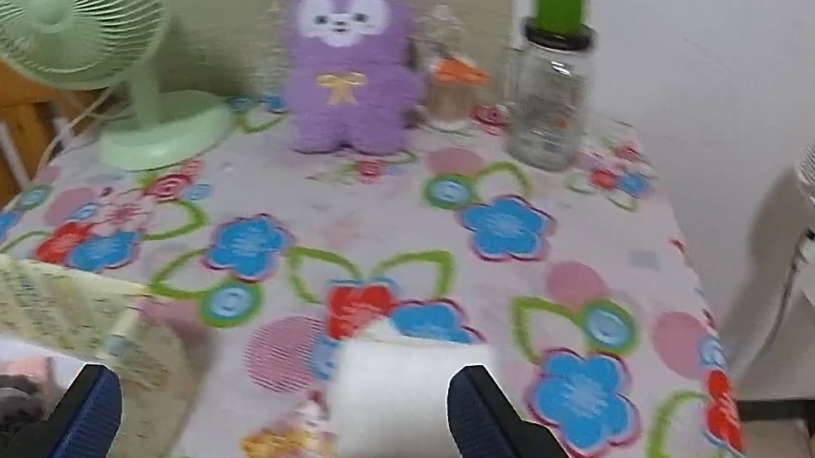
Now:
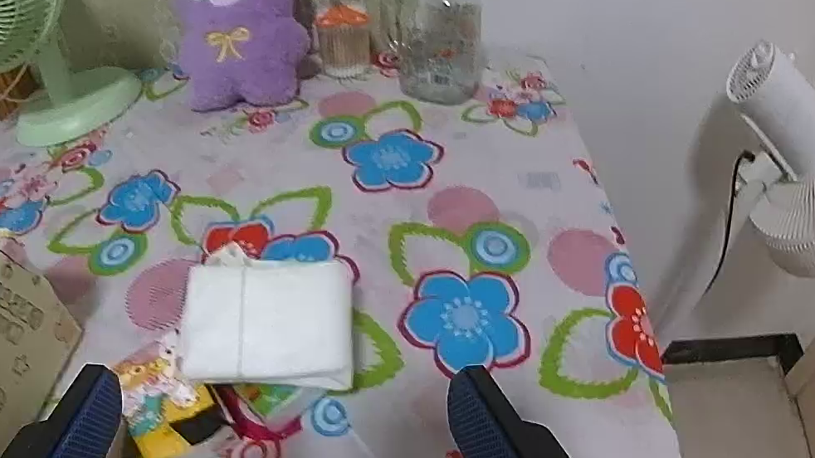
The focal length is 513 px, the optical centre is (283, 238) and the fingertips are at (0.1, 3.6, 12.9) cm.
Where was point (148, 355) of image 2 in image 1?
[287, 426]
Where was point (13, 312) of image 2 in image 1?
[145, 376]
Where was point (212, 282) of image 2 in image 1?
[364, 357]
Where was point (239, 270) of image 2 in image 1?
[394, 347]
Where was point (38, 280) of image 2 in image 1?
[170, 341]
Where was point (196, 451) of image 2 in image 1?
out of view
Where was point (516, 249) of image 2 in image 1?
[626, 330]
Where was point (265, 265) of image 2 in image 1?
[417, 343]
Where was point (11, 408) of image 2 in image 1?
out of view
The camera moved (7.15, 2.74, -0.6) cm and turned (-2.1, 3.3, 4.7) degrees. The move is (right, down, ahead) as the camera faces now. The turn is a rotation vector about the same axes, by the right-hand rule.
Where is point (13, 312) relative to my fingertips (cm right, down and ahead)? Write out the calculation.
Same point in image 1: (145, 376)
Lens distortion: too large to triangulate
Estimated depth ~ 26.0 cm
Right of the camera ~ -15.3 cm
Down from the camera ~ 4.2 cm
From the fingertips = (right, down, depth) - fingertips = (-15.3, 4.2, 26.0) - (0.1, 3.6, 12.9) = (-15.4, 0.6, 13.1) cm
Would the fingertips close on that exact spot? no
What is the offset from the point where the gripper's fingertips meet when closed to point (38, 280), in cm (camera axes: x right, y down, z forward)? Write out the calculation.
Same point in image 1: (170, 341)
Lens distortion: too large to triangulate
Estimated depth ~ 28.1 cm
Right of the camera ~ -14.6 cm
Down from the camera ~ 2.6 cm
From the fingertips = (right, down, depth) - fingertips = (-14.6, 2.6, 28.1) - (0.1, 3.6, 12.9) = (-14.7, -1.0, 15.2) cm
Would the fingertips close on that exact spot? no
